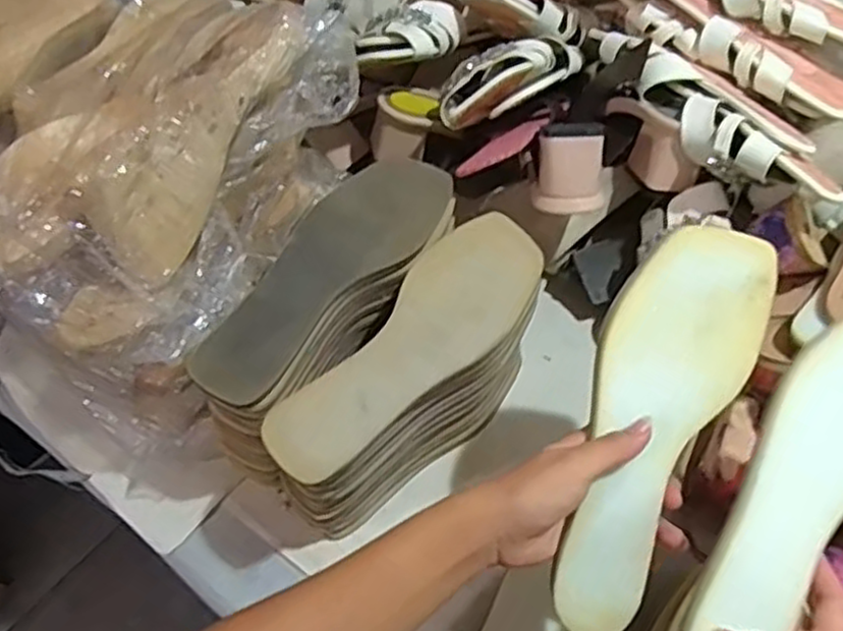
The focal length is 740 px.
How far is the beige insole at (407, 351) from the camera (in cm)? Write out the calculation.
Opposite edges: (525, 231), (285, 472)
Real span ≈ 23.4 cm
Span in pixels = √((525 − 285)² + (472 − 231)²) = 340 px
Distance from the camera = focal length × real span ÷ span in pixels = 740 × 23.4 ÷ 340 = 50.9 cm
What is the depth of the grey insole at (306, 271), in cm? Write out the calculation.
Opposite edges: (430, 165), (230, 405)
Real span ≈ 22.1 cm
Span in pixels = √((430 − 230)² + (405 − 165)²) = 312 px
Distance from the camera = focal length × real span ÷ span in pixels = 740 × 22.1 ÷ 312 = 52.4 cm
